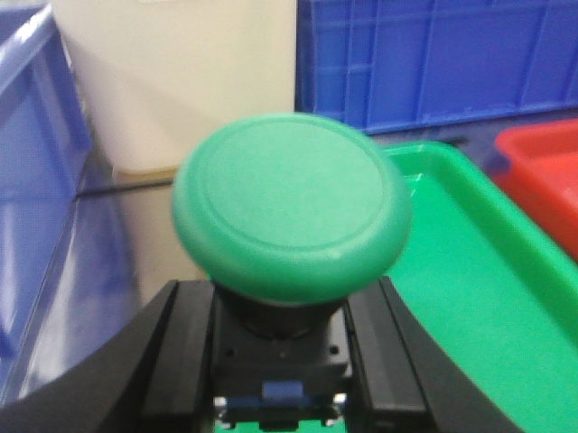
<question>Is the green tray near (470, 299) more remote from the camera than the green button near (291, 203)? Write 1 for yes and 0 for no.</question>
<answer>1</answer>
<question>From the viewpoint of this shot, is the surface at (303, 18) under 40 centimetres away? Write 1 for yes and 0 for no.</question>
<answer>0</answer>
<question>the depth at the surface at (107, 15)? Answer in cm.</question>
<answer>39.9 centimetres</answer>
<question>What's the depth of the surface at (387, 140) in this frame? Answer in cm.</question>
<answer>54.7 centimetres</answer>
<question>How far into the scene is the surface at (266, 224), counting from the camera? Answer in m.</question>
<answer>0.069 metres</answer>
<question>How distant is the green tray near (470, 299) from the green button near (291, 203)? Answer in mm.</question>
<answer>308 millimetres</answer>
